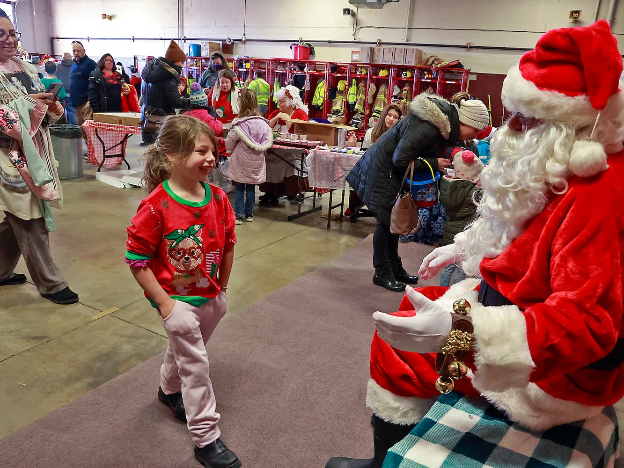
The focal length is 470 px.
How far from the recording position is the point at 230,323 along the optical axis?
2.96 metres

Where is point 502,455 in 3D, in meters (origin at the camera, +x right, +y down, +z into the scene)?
(0.43, 0.50, 1.05)

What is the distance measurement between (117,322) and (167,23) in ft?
42.5

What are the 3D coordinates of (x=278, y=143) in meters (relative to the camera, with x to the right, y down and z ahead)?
(-0.41, -1.12, 5.83)

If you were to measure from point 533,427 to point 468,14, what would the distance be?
10537 millimetres

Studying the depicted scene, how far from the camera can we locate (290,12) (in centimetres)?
1183

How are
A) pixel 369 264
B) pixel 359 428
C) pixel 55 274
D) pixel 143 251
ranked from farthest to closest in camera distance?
pixel 369 264 > pixel 55 274 > pixel 359 428 > pixel 143 251

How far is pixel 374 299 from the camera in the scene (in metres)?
3.48

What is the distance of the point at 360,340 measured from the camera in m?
2.87

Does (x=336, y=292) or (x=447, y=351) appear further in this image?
(x=336, y=292)

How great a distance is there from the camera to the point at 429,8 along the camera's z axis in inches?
404

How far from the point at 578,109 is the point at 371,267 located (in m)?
3.11

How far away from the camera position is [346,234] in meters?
5.23

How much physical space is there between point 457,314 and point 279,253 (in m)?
3.52

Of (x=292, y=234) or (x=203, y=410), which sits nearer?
(x=203, y=410)

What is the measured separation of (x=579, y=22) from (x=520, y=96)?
9754 mm

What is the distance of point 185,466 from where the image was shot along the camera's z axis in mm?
1837

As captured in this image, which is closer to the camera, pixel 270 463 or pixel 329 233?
pixel 270 463

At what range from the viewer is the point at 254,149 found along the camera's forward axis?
202 inches

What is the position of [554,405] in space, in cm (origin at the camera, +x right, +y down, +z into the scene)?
(56, 40, 108)

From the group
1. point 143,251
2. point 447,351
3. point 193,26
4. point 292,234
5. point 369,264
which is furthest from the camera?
point 193,26

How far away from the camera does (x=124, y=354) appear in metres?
2.67

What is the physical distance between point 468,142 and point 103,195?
4.51 metres
